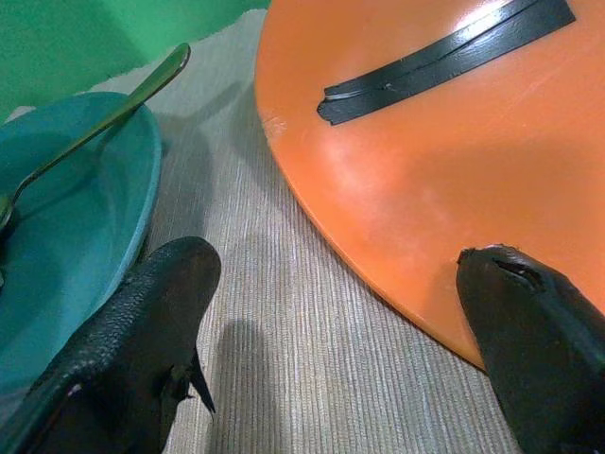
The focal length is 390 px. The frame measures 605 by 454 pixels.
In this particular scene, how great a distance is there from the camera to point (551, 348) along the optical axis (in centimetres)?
6.6

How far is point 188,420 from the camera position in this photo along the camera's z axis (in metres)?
0.108

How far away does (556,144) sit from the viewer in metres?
0.114

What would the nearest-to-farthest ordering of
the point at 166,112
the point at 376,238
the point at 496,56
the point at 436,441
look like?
the point at 436,441 → the point at 376,238 → the point at 496,56 → the point at 166,112

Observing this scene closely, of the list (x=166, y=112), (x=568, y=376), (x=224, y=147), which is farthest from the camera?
(x=166, y=112)

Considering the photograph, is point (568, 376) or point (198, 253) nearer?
point (568, 376)

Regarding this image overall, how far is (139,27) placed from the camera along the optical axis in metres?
0.270

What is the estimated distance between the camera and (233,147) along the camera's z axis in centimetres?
17.6

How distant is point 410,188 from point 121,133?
0.127 metres

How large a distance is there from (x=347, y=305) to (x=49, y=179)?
0.574ft

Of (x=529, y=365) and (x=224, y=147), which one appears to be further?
(x=224, y=147)

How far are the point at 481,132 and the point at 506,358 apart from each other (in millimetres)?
76

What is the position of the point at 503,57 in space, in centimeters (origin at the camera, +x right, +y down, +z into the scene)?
(7.0, -6.0, 13.6)

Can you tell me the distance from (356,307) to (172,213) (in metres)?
0.094

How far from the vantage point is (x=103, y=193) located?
0.172 metres

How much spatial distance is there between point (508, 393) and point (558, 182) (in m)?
0.064

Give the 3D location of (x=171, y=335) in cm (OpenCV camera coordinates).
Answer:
(-2.6, 2.1, 7.5)

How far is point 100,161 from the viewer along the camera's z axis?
0.582 ft

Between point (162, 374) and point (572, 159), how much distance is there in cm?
12.0

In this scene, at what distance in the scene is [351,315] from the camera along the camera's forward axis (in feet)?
0.362

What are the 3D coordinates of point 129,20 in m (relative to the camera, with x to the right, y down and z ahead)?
(-0.123, -0.144, 0.266)

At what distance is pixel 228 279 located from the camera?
0.133 metres

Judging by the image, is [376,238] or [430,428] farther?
[376,238]
